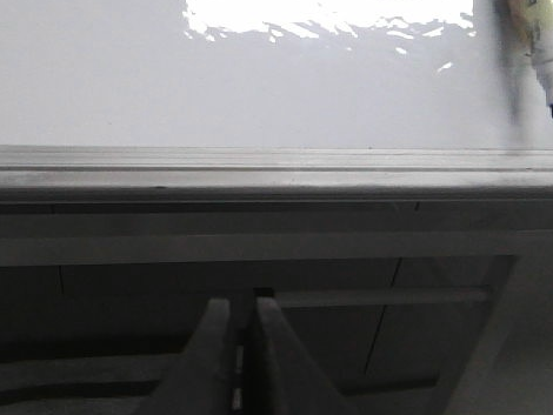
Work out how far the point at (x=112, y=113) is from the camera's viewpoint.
23 cm
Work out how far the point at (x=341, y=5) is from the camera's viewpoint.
26 cm
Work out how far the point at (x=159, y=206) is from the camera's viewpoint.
24 cm
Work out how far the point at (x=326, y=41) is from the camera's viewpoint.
26 cm
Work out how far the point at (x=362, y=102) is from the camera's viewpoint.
26 cm
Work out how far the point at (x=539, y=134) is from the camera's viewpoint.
27 cm
